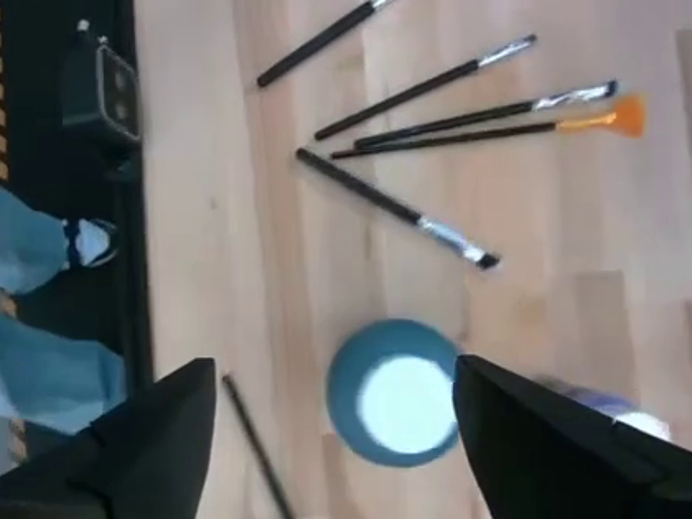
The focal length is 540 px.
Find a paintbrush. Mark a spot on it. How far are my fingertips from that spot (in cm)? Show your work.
Where the fingertips would meet: at (349, 382), depth ≈ 10.9 cm
Paintbrush: at (473, 254), depth ≈ 30.4 cm
Ahead = object depth - fingertip depth = 30.4 - 10.9 = 19.5 cm
Right of the fingertips ≈ 9.0 cm
Down from the fingertips ≈ -3.9 cm
Straight-line distance = sqrt(ahead^2 + right^2 + down^2) = sqrt(19.5^2 + 9.0^2 + (-3.9)^2) = 21.8 cm
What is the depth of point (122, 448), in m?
0.067
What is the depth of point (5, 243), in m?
0.988
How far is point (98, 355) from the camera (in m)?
1.096
